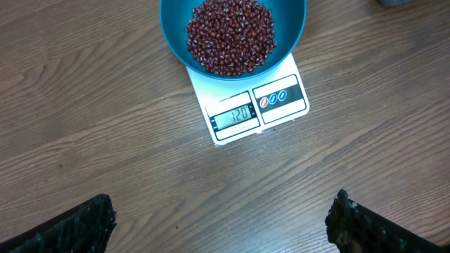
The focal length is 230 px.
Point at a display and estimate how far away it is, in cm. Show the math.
Location: (238, 115)
Edges: (217, 123), (249, 111)
Size in pixels = √((249 - 217)² + (123 - 111)²) = 34 px
Actual size ≈ 5.1 cm
Depth = focal length × actual size / size in pixels = 230 × 5.1 / 34 = 34.5 cm
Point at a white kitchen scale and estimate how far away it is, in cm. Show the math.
Location: (247, 105)
Edges: (201, 107), (299, 75)
Size in pixels = √((299 - 201)² + (107 - 75)²) = 103 px
Actual size ≈ 15.2 cm
Depth = focal length × actual size / size in pixels = 230 × 15.2 / 103 = 33.9 cm
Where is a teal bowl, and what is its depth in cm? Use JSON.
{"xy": [178, 18], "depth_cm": 30.2}
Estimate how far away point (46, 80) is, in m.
0.365
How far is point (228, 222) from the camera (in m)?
0.350
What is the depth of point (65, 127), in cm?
36.1
